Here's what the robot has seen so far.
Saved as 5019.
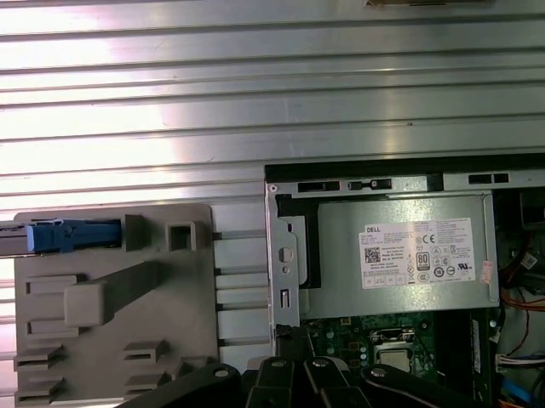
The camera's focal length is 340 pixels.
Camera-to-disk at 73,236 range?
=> about 25.7 centimetres
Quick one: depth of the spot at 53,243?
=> about 22.8 centimetres
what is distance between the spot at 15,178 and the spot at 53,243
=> about 21.4 centimetres
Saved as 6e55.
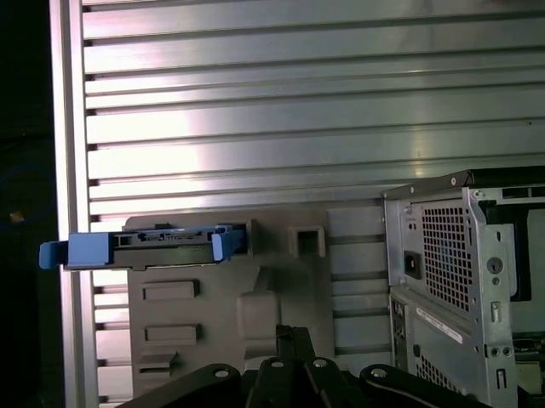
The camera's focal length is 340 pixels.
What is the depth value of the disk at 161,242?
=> about 21.4 centimetres
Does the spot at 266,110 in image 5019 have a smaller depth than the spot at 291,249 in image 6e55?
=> no
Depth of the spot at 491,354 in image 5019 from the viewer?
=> about 34.0 centimetres
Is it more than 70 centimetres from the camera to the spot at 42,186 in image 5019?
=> no
